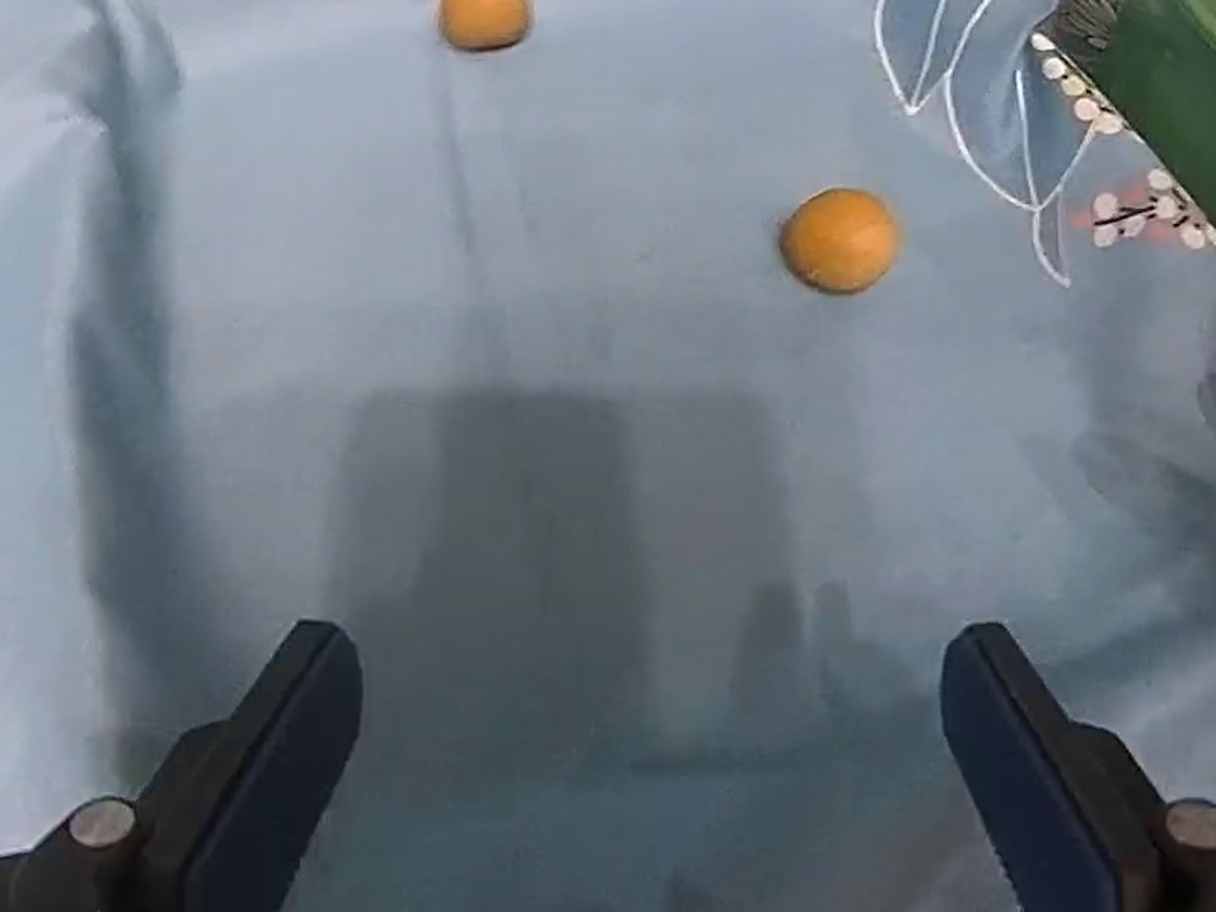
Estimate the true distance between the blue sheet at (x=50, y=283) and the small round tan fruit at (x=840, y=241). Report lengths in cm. 17.7 cm
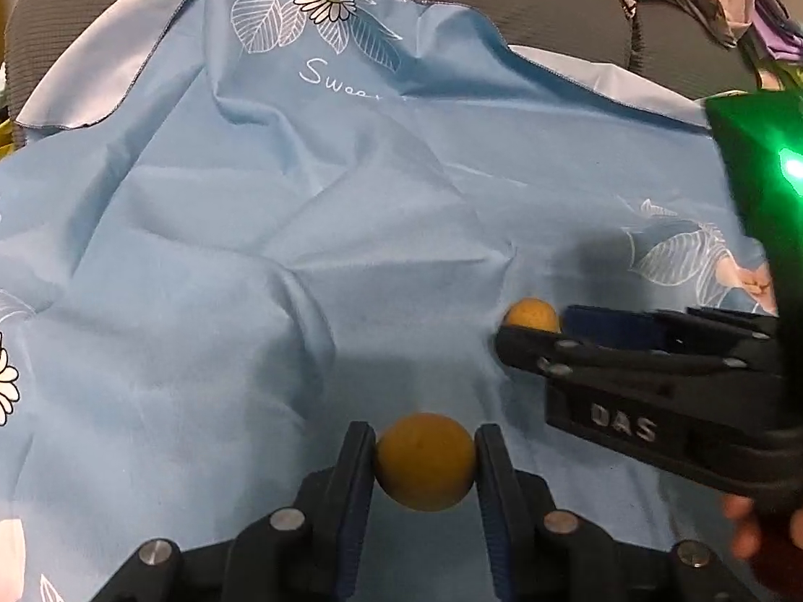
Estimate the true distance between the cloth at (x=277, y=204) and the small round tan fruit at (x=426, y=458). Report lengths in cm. 19.2 cm
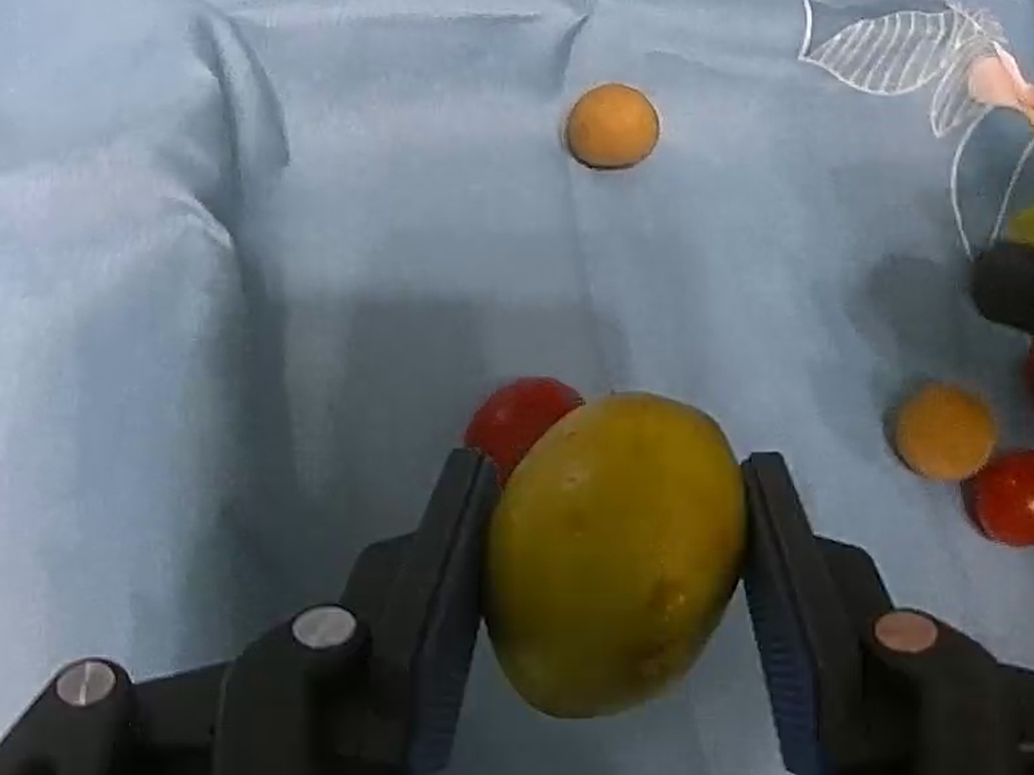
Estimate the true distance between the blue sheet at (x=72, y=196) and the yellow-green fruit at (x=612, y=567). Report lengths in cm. 14.0 cm
